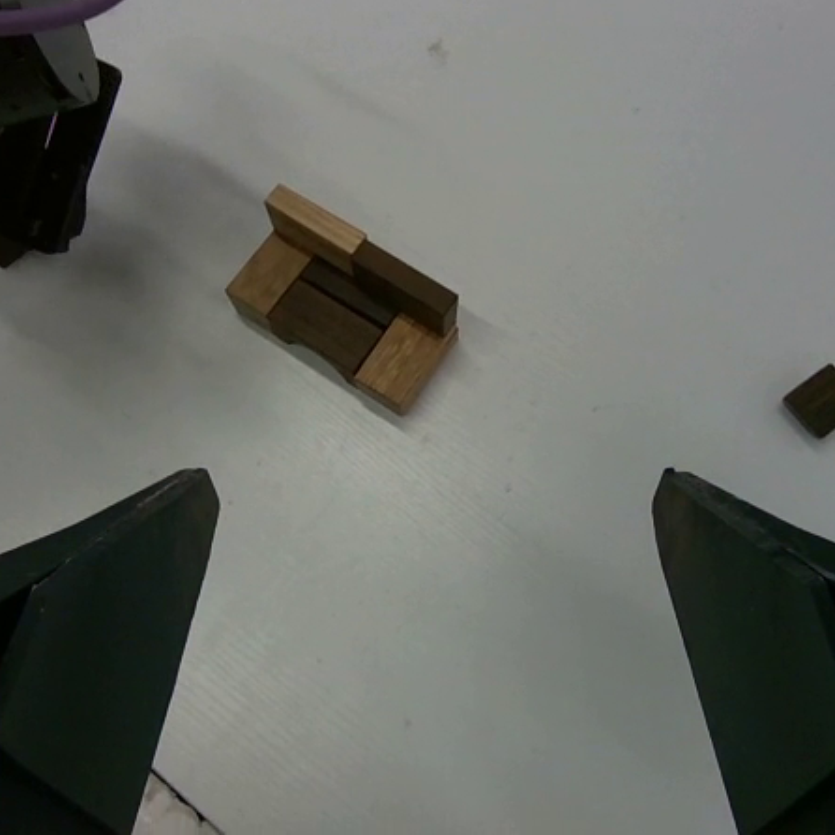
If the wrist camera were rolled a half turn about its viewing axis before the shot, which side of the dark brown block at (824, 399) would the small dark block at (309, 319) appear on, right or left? Right.
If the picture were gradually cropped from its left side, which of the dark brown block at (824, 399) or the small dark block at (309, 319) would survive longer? The dark brown block.
